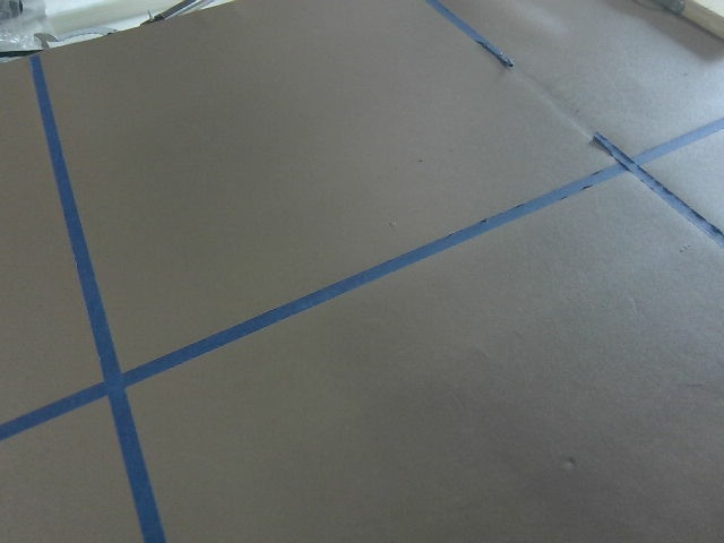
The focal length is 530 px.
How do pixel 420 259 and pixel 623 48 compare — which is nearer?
pixel 420 259

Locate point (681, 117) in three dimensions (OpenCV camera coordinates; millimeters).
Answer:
(273, -135, 448)

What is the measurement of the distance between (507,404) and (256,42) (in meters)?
0.43

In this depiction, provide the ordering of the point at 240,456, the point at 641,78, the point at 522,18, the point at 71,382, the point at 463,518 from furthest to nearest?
the point at 522,18 → the point at 641,78 → the point at 71,382 → the point at 240,456 → the point at 463,518

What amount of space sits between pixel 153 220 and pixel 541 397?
295 mm

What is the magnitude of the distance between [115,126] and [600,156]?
0.41 metres

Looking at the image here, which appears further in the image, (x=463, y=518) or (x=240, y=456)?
(x=240, y=456)

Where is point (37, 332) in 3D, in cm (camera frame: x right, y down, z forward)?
(-20.8, 3.7, 33.7)

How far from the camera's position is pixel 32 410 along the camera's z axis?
1.004 feet

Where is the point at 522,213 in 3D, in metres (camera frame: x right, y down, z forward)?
(0.118, -0.045, 0.388)

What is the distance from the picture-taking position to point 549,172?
41.2 centimetres

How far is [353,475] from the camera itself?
0.28 m

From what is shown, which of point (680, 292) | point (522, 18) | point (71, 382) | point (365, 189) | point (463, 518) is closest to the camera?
point (463, 518)

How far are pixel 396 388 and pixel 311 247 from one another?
4.78 inches

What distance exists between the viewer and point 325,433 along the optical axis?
29.5cm

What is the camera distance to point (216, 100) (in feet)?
1.56

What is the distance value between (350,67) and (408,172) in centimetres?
15.2

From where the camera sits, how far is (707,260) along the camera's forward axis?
0.36m

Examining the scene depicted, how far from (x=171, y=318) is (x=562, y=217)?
28.2cm

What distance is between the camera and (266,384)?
0.31 m

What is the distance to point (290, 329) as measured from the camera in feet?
1.10

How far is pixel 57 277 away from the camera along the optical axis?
36.2 cm
